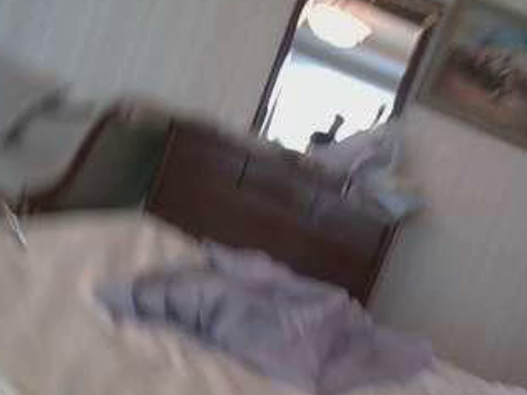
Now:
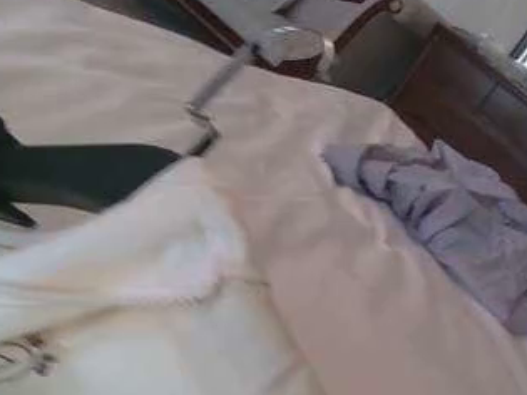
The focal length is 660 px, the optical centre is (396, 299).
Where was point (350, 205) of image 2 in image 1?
[137, 337]
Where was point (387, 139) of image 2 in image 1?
[155, 256]
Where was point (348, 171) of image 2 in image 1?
[126, 302]
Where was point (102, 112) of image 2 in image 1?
out of view
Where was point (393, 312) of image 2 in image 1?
out of view
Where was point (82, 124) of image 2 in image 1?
out of view
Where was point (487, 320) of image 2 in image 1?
out of view
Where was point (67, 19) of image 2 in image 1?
out of view
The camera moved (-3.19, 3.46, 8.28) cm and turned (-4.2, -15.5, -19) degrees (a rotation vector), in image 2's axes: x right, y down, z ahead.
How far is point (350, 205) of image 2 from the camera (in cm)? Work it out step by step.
In image 1: (137, 337)
Lens distortion: small
With the camera's turn undone = (137, 337) rotated by (4.2, 15.5, 19) degrees = (334, 236)
Shift in y = 236 - 205 = 31 px
Pixels from centre = 236 - 299 = -63 px
Depth = (focal length * move down - pixels from centre * move ahead) / shift = (660 * 3.46 - (-63) * 8.28) / 31 = (2283.6 - (-521.64)) / 31 = 2805.24 / 31 = 90.5 cm
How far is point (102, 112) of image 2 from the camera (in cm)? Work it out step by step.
In image 1: out of view, so can't triangulate
Estimated depth: about 61.2 cm
